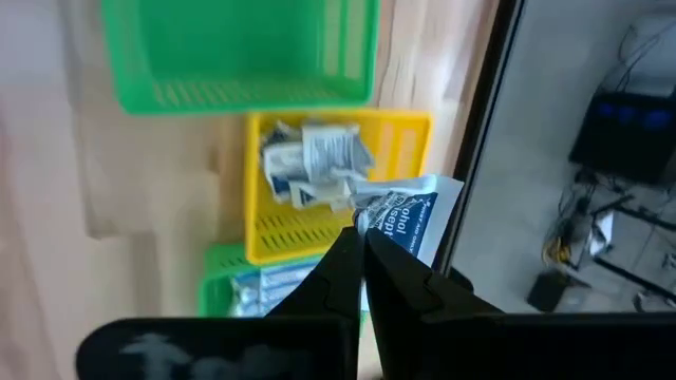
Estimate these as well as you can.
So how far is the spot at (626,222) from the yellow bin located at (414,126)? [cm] Best guess: 341.7 cm.
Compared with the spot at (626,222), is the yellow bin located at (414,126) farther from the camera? no
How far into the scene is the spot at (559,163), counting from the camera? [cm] It's about 234.1 cm away.
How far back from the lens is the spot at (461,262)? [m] 2.196 m, roughly.
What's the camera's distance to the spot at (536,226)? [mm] The camera is 2541 mm from the spot at (536,226).
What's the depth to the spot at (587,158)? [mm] 2315 mm or so.
